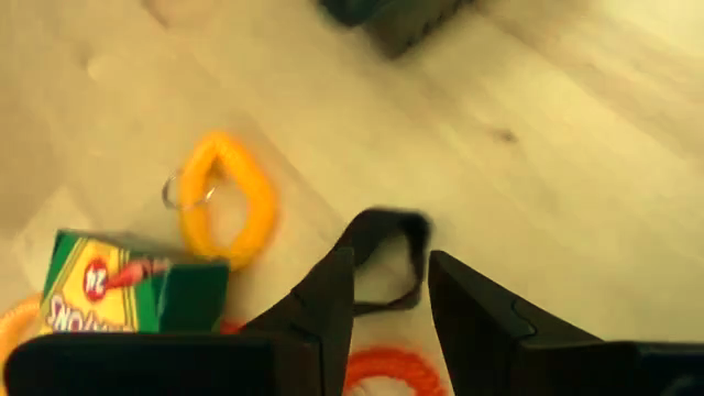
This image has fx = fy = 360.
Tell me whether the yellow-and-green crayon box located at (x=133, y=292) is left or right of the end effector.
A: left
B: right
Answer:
A
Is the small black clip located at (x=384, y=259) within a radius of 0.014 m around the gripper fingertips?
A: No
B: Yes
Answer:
A
